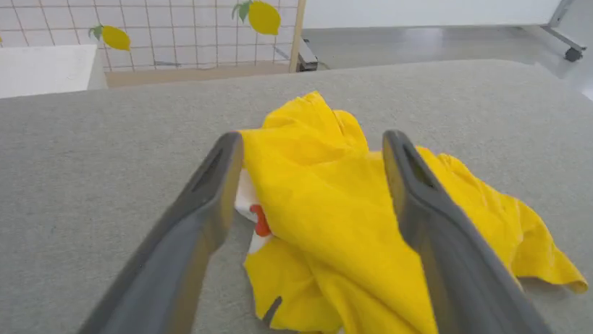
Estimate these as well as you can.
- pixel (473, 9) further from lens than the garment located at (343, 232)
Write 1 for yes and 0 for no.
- 1
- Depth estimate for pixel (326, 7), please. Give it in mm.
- 1068 millimetres
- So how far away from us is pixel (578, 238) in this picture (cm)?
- 29.2 centimetres
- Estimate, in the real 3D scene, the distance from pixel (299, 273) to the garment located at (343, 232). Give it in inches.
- 1.5 inches
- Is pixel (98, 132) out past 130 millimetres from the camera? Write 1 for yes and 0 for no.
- 1
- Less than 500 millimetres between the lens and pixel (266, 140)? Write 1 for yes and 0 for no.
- 1
